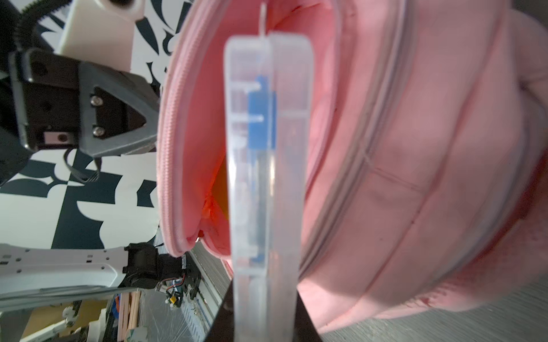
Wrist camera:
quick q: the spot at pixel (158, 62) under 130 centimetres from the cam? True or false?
True.
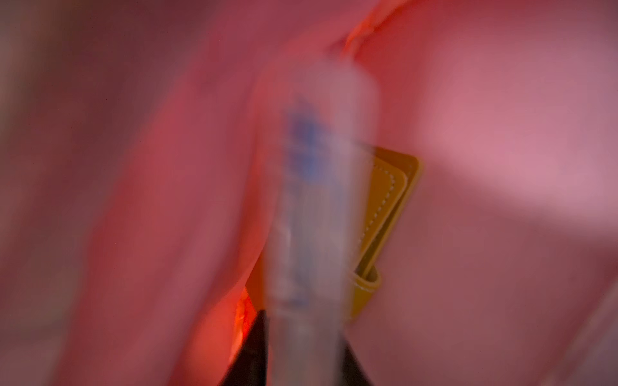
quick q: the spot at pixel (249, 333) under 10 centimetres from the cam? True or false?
True.
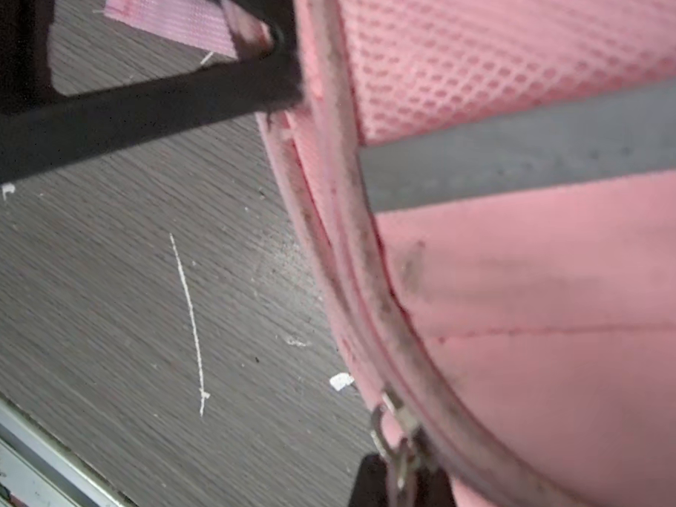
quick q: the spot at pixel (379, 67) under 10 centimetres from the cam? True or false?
True.
